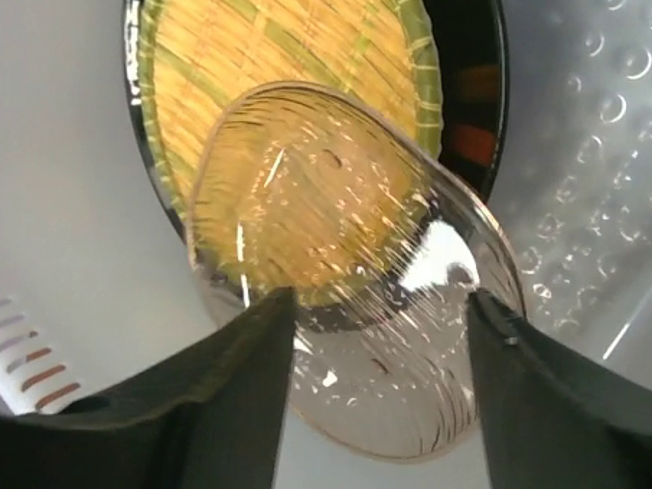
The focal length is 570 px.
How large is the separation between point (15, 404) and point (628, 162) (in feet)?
0.867

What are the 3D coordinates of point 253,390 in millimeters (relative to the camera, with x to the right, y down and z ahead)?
(-14, 27, 110)

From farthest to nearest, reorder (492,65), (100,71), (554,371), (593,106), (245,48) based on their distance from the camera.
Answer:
(100,71), (245,48), (593,106), (492,65), (554,371)

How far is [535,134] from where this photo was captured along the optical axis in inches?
8.91

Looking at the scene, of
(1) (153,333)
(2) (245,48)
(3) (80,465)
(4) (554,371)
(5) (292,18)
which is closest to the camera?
(3) (80,465)

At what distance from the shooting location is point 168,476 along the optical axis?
70 millimetres

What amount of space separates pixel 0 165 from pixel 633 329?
30.2 cm

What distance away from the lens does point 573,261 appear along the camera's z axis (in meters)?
0.229

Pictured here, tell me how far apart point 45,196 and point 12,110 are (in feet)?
0.146

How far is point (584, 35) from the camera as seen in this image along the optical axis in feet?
0.673

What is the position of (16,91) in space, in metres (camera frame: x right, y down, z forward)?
(-0.149, -0.074, 0.287)

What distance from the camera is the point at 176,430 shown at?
73 millimetres

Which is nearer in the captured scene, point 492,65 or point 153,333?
point 492,65

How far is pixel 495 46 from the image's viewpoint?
175mm

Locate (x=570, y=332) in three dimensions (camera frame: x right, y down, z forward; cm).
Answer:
(10.6, 3.8, 23.7)

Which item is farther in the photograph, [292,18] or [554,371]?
[292,18]

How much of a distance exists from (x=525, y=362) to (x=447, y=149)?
0.118 meters

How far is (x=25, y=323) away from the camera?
0.873 feet

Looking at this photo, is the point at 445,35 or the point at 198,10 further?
the point at 198,10

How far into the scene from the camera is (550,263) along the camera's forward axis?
236 mm

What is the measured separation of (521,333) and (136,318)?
0.717 feet

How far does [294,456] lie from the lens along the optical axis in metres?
0.239
